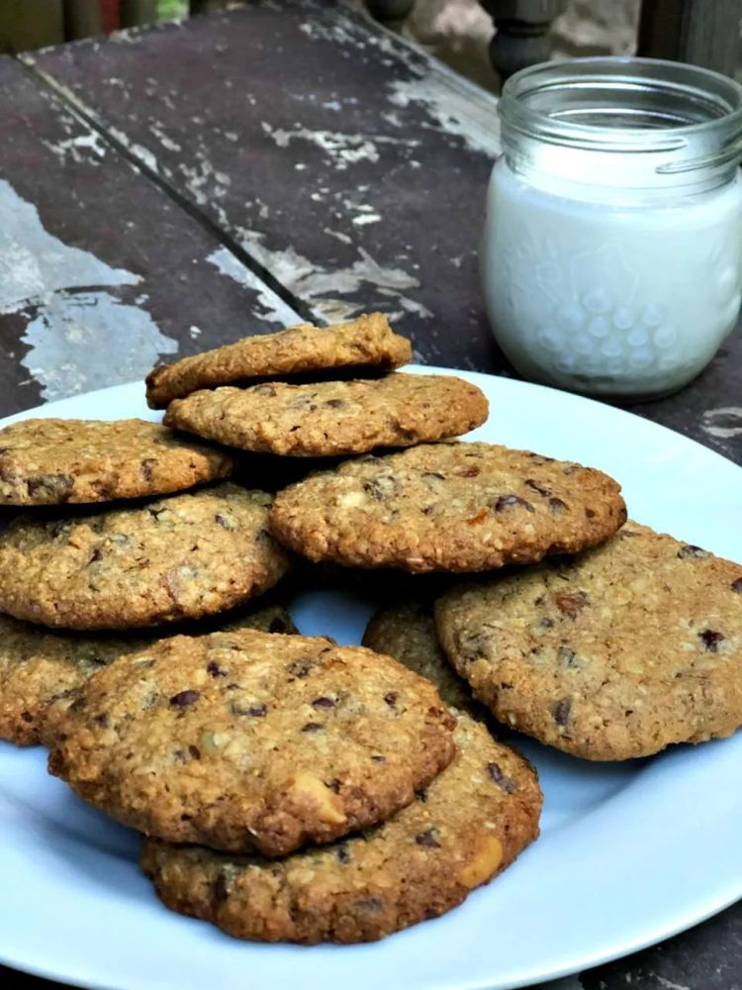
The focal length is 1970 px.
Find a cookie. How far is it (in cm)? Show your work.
Pixel: (251, 740)
Edge pixels: (52, 745), (450, 737)
Size in pixels = sqrt((450 - 52)^2 + (745 - 737)^2) = 398 px
Actual size ≈ 7.3 cm
Depth = focal length * actual size / size in pixels = 1970 * 7.3 / 398 = 36.1 cm
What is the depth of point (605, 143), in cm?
48.0
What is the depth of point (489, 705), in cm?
38.6
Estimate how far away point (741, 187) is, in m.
0.50
